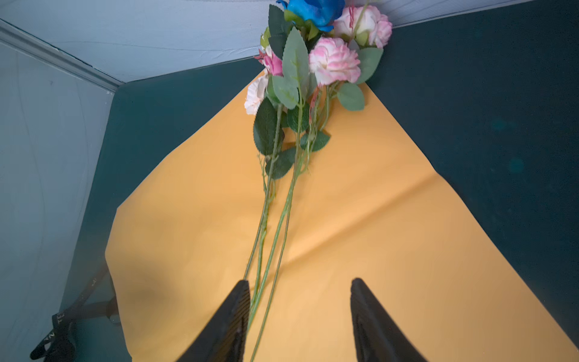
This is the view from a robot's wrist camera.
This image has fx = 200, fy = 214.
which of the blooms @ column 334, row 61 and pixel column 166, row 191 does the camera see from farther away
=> pixel column 166, row 191
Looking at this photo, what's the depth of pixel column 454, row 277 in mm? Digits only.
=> 210
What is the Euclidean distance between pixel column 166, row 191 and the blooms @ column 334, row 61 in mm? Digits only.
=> 390
